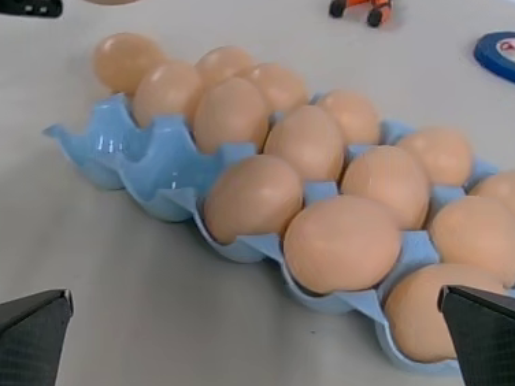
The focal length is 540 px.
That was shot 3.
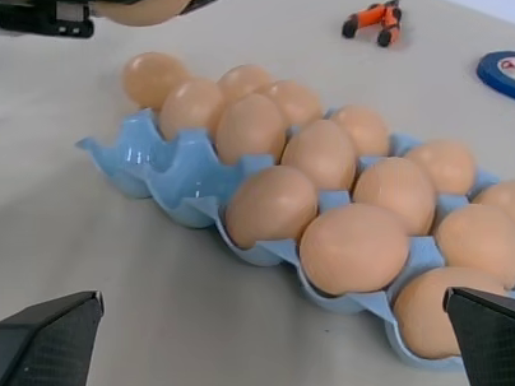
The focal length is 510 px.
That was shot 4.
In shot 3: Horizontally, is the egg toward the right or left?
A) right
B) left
A
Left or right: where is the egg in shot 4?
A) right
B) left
A
